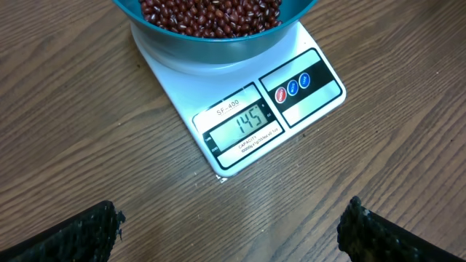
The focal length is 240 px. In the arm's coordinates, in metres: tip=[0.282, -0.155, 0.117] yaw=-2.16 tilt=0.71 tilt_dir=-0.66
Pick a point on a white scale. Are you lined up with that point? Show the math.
White scale: pixel (246, 102)
Where the gripper would land if it went straight down: (224, 202)
Error right in the image ≈ 0.018 m
Error up in the image ≈ 0.090 m
Image right, in the arm's axes = (cos(yaw), sin(yaw)) = (cos(-2.16), sin(-2.16)) = (-0.556, -0.831)
Image up, in the arm's axes = (-sin(yaw), cos(yaw)) = (0.831, -0.556)
Move = error right * image right + error up * image up = 0.018 * (-0.556, -0.831) + 0.090 * (0.831, -0.556) = (0.065, -0.065) m
New position = tip + move = (0.282, -0.155) + (0.065, -0.065) = (0.347, -0.220) m
Distance to move = sqrt(0.065^2 + (-0.065)^2) = 0.092 m
Lined up (within 0.02 m)? 0.092 >= 0.02, so no
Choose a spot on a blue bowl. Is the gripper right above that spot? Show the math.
Blue bowl: pixel (206, 50)
Where the gripper would land if it went straight down: (224, 202)
Error right in the image ≈ -0.016 m
Error up in the image ≈ 0.099 m
Image right, in the arm's axes = (cos(yaw), sin(yaw)) = (cos(-2.16), sin(-2.16)) = (-0.556, -0.831)
Image up, in the arm's axes = (-sin(yaw), cos(yaw)) = (0.831, -0.556)
Move = error right * image right + error up * image up = -0.016 * (-0.556, -0.831) + 0.099 * (0.831, -0.556) = (0.091, -0.042) m
New position = tip + move = (0.282, -0.155) + (0.091, -0.042) = (0.373, -0.197) m
Distance to move = sqrt(0.091^2 + (-0.042)^2) = 0.100 m
Lined up (within 0.02 m)? 0.100 >= 0.02, so no
